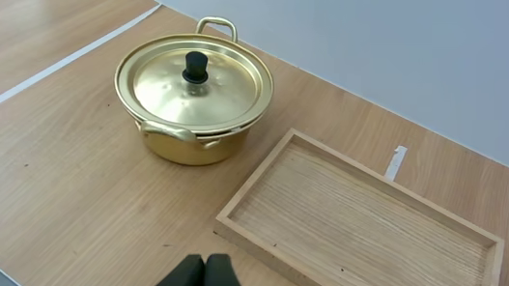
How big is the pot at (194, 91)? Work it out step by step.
True span ≈ 16.4 cm
Edge pixels: (167, 37), (233, 153)
Apparent span = √((233 - 167)² + (153 - 37)²) = 133 px
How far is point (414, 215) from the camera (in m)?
0.41
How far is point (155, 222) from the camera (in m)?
0.37
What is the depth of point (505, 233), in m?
0.42
